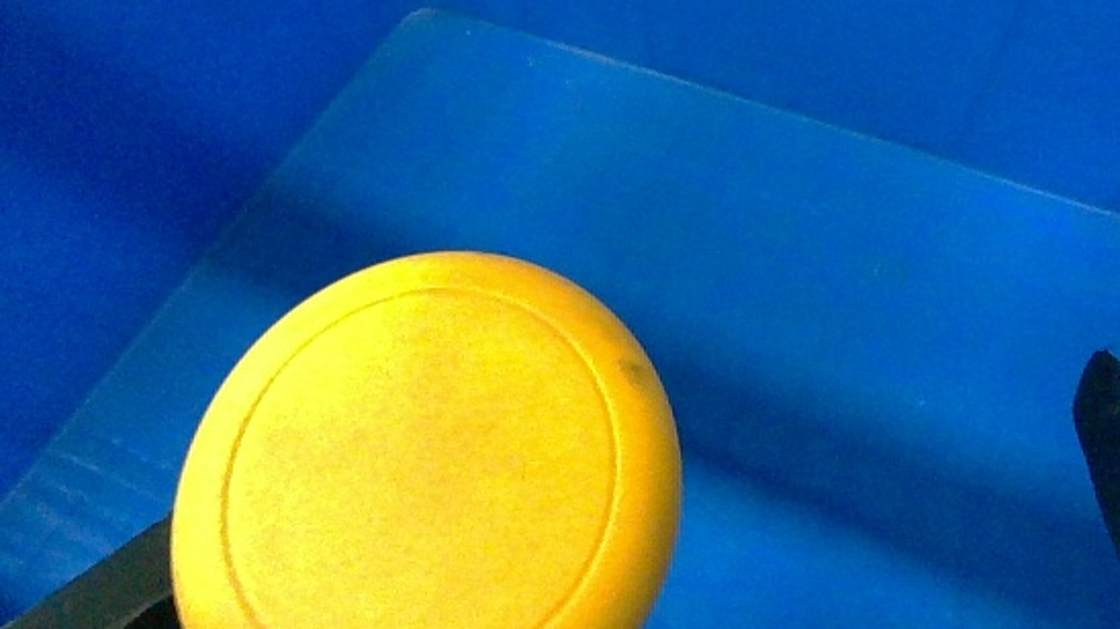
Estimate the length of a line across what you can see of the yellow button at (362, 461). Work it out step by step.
True span ≈ 4.1 cm
Opposite edges: (187, 461), (681, 461)
Span in pixels = 681 - 187 = 494 px
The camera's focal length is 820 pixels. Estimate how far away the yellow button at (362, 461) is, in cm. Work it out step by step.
Distance = focal length × true span / span in pixels = 820 × 4.1 / 494 = 6.8 cm
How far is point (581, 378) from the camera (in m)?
0.07
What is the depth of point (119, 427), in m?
0.30
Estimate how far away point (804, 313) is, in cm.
31.0
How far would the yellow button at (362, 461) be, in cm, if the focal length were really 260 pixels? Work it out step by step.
Distance = focal length × true span / span in pixels = 260 × 4.1 / 494 = 2.2 cm
